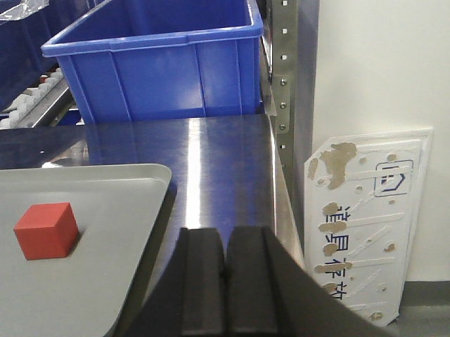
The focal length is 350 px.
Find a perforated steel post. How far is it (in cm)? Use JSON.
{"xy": [283, 78], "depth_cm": 70.3}
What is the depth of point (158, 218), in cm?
35.3
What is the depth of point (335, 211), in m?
0.907
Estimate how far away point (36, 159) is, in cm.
50.6
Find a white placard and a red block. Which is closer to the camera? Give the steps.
White placard: pixel (362, 221), depth ≈ 92.3 cm
Red block: pixel (46, 229), depth ≈ 29.3 cm
Compare the depths: 29.3 < 92.3
Closer: red block
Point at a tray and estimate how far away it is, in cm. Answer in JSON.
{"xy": [106, 203], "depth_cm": 37.7}
